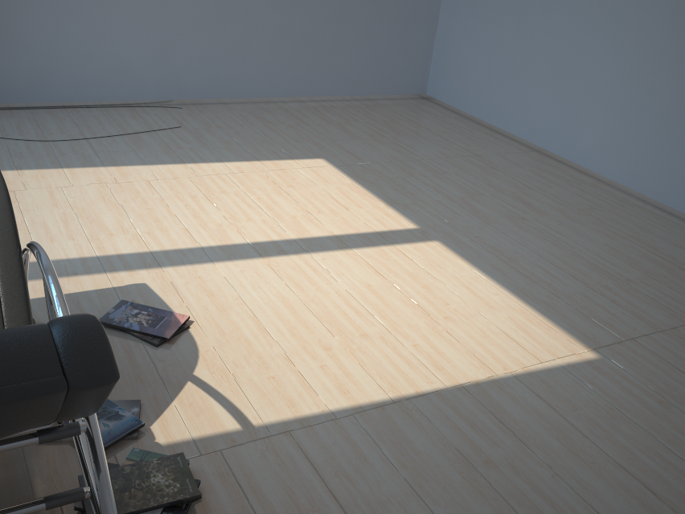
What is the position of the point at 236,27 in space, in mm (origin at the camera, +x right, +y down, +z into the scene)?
(-858, -1858, 5840)

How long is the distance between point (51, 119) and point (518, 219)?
11.0 ft

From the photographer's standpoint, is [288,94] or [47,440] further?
[288,94]

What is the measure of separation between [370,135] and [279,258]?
2.40 meters

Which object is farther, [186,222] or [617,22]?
[617,22]

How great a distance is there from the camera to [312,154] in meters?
5.12

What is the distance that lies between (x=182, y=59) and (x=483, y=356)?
387 cm

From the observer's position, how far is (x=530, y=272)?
149 inches

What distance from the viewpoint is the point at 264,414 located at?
2491 millimetres

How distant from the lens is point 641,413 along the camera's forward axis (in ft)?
9.05

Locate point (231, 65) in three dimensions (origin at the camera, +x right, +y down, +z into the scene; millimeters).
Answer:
(-923, -1585, 5954)

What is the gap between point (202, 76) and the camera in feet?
19.3

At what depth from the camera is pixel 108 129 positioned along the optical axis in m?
5.09

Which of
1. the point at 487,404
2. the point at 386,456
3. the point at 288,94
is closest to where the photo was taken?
the point at 386,456

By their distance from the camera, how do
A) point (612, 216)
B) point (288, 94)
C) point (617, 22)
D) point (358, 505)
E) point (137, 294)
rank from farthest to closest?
point (288, 94) > point (617, 22) > point (612, 216) > point (137, 294) > point (358, 505)

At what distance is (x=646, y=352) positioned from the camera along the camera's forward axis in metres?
3.17

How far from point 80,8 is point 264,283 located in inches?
122

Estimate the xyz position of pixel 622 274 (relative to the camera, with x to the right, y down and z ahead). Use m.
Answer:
(1.53, 0.10, 3.89)

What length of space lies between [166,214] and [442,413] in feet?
6.66

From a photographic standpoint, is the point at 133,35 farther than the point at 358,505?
Yes

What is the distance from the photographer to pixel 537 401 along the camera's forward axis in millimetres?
2746

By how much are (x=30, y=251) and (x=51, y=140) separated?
9.15 ft

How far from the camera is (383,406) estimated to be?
2610 millimetres
